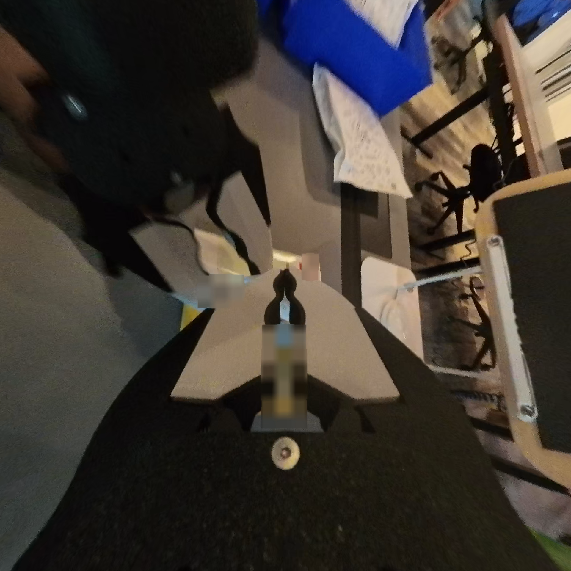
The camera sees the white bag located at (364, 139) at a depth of 441 millimeters.
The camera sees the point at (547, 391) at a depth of 256 millimeters.
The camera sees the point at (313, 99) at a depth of 421 millimeters.
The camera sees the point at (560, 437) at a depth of 248 millimeters.
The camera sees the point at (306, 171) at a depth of 382 millimeters.
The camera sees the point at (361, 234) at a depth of 430 millimeters.
